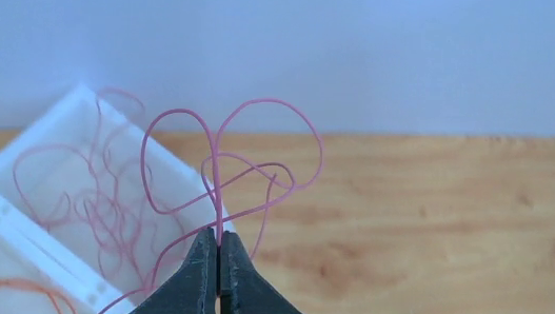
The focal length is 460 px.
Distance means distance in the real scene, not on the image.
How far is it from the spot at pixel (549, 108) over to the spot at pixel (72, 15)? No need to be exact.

~0.52 metres

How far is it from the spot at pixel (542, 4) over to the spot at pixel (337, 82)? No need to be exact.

~0.16 metres

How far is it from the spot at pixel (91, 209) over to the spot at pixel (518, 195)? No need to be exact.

~0.49 metres

